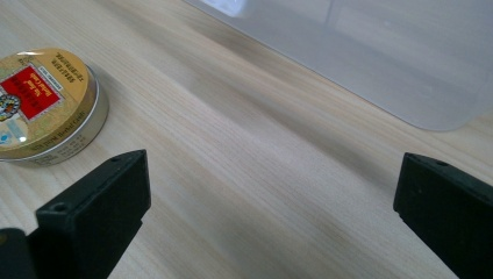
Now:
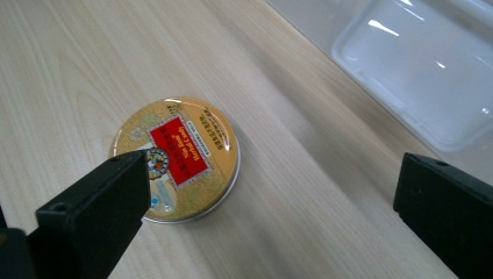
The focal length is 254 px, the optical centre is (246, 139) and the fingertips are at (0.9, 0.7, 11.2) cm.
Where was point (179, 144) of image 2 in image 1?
[31, 86]
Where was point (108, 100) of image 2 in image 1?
out of view
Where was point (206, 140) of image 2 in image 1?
[58, 77]
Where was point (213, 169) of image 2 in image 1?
[65, 98]
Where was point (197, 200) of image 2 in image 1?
[48, 126]
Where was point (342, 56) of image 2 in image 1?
out of view
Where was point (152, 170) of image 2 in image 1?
[3, 113]
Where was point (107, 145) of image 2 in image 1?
out of view
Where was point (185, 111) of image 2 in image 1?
[37, 59]
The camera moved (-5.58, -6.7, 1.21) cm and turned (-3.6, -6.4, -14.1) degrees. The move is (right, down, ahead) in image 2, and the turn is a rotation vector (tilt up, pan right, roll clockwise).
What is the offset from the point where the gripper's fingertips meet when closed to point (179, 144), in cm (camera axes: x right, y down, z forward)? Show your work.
Match in image 1: (31, 86)
Lens distortion: small
Without the rotation = (31, 86) rotated by (3.6, 6.4, 14.1) degrees = (91, 29)
Shift in y = 29 - 144 = -115 px
Pixels from centre = 29 - 139 = -110 px
Depth = (focal length * move down - pixels from centre * move ahead) / shift = (254 * (-6.7) - (-110) * 1.21) / (-115) = (-1701.8 - (-133.1)) / (-115) = -1568.7 / (-115) = 13.6 cm
Right of the camera = (x - centre x) * depth / focal length = (179 - 246) * 13.6 / 254 = -3.6 cm
Down from the camera = (y - centre y) * depth / focal length = (144 - 139) * 13.6 / 254 = 0.3 cm
From the fingertips = (right, down, depth) - fingertips = (-3.6, 0.3, 13.6) - (0.9, 0.7, 11.2) = (-4.5, -0.4, 2.4) cm
Between the fingers? no
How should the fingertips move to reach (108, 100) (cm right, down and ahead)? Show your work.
Match in image 1: out of view, so can't triangulate
Depth ~ 17.7 cm
Right of the camera = (x - centre x) * depth / focal length = (108 - 246) * 17.7 / 254 = -9.6 cm
Down from the camera = (y - centre y) * depth / focal length = (100 - 139) * 17.7 / 254 = -2.7 cm
From the fingertips = (right, down, depth) - fingertips = (-9.6, -2.7, 17.7) - (0.9, 0.7, 11.2) = (-10.5, -3.4, 6.5) cm
Between the fingers? no
